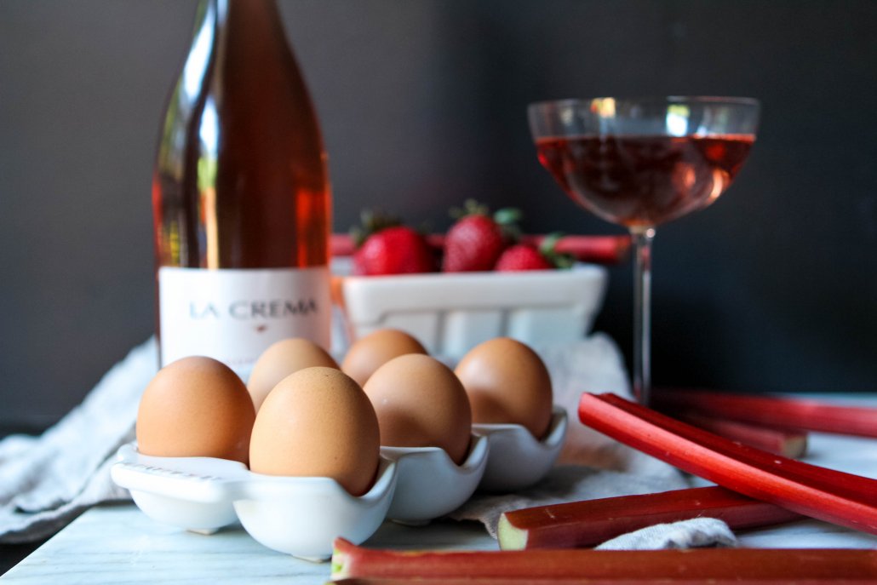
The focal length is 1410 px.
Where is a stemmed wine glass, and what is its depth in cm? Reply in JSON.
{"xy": [644, 170], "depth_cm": 63.0}
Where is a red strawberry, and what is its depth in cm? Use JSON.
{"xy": [393, 254], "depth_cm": 76.1}
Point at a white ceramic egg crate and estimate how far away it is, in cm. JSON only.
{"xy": [324, 498], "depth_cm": 44.8}
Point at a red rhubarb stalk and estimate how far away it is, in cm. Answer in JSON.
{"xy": [629, 516], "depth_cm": 48.0}
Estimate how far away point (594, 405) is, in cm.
55.0
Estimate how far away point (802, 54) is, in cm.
85.9
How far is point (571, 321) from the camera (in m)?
0.75
